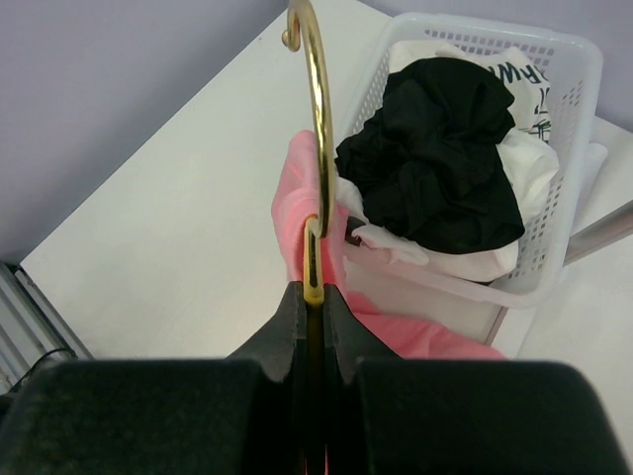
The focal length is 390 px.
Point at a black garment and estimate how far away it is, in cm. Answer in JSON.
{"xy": [422, 162], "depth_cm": 36.6}
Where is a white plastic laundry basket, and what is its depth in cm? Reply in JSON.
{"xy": [570, 59], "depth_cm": 46.4}
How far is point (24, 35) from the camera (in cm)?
46.6
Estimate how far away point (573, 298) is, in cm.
45.8
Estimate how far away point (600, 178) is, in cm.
50.3
